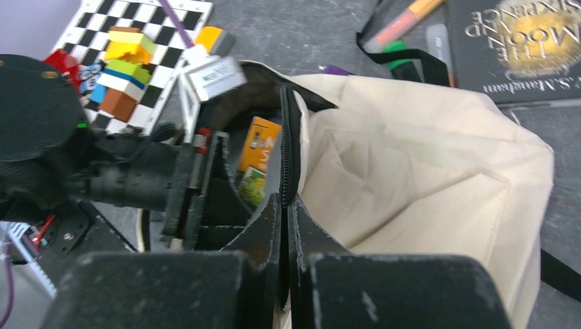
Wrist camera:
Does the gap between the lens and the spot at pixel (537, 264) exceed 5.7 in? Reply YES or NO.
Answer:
YES
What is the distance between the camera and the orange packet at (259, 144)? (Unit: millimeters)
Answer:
Approx. 284 mm
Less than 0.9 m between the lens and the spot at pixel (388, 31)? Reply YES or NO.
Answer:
YES
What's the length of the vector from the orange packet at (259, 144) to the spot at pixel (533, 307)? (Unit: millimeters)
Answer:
Approx. 296 mm
